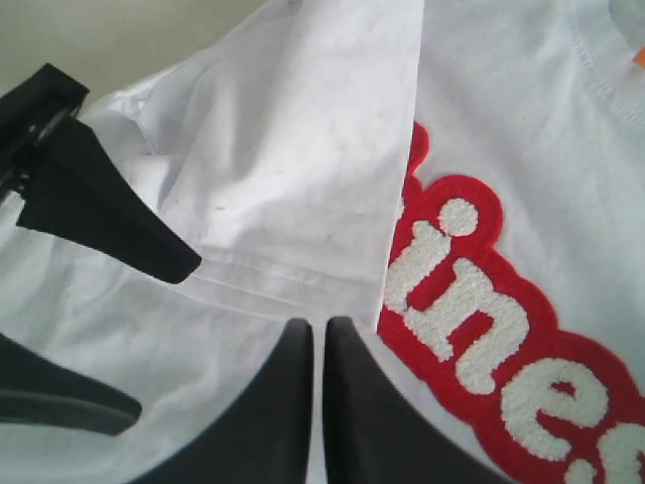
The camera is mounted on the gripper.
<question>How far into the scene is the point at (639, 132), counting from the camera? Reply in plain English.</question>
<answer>9 inches.</answer>
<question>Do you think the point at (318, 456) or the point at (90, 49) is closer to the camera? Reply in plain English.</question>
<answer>The nearer one is the point at (318, 456).</answer>
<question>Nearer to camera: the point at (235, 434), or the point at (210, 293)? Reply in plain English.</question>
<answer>The point at (235, 434) is closer.</answer>
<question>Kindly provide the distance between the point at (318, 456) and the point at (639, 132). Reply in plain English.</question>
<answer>Just about 8 inches.</answer>
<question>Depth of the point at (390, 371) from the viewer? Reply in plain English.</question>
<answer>Depth: 9 inches.</answer>
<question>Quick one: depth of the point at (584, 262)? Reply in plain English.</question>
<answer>Roughly 9 inches.</answer>
